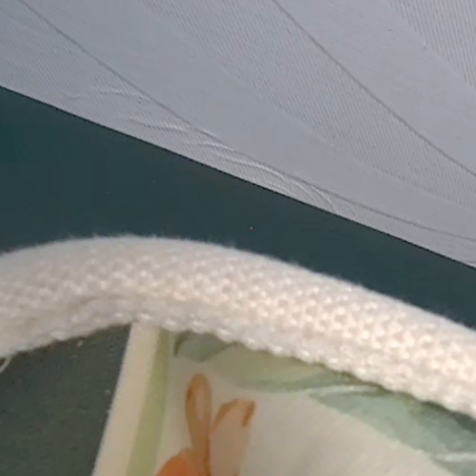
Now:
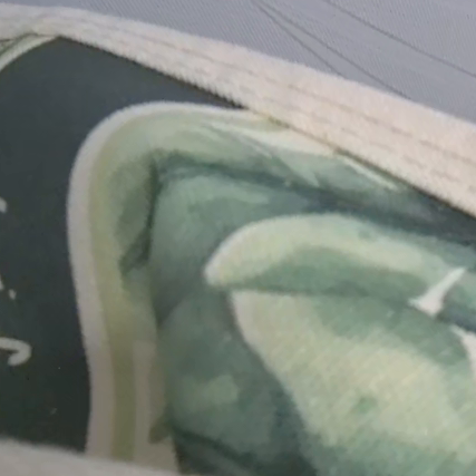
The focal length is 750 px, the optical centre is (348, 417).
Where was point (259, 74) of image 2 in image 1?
moved
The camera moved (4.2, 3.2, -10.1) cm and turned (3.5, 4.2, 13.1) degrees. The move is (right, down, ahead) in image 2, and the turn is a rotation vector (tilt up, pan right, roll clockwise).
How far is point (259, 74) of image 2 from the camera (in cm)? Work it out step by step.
Same point in image 1: it moved, so can't triangulate
Estimated depth ≈ 9.6 cm
